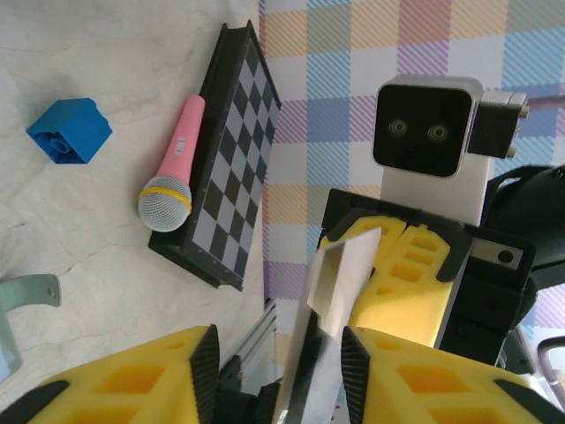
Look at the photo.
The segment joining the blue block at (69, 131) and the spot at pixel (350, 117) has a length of 22.0 in.
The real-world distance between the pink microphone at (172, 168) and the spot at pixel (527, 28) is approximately 24.9 in.
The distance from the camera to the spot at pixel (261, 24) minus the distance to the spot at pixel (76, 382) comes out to 26.0 in.
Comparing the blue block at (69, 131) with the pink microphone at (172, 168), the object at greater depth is the pink microphone.
